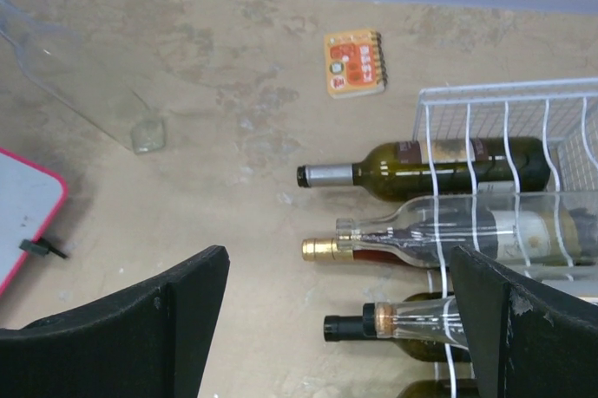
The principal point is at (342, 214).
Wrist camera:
- x, y, z in metres of the small orange spiral notebook relative to the camera (x right, y down, z forward)?
= (0.018, -0.234, 0.557)
